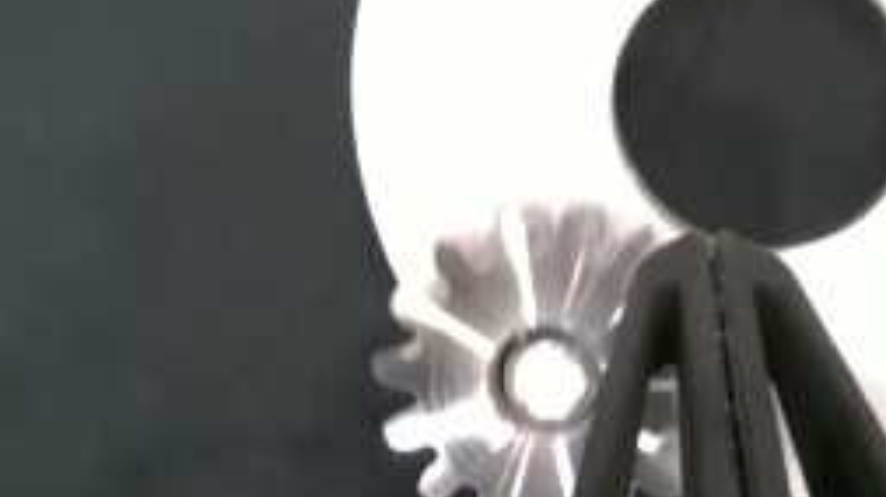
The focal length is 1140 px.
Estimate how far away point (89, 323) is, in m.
0.208
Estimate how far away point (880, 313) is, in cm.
18.8
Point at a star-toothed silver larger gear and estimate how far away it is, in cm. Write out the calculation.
Location: (509, 320)
Opposite edges: (451, 493), (546, 208)
Apparent size = √((546 - 451)² + (493 - 208)²) = 300 px
Physical size ≈ 4.8 cm
Distance from the camera = focal length × physical size / apparent size = 1140 × 4.8 / 300 = 18.2 cm
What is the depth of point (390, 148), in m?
0.191
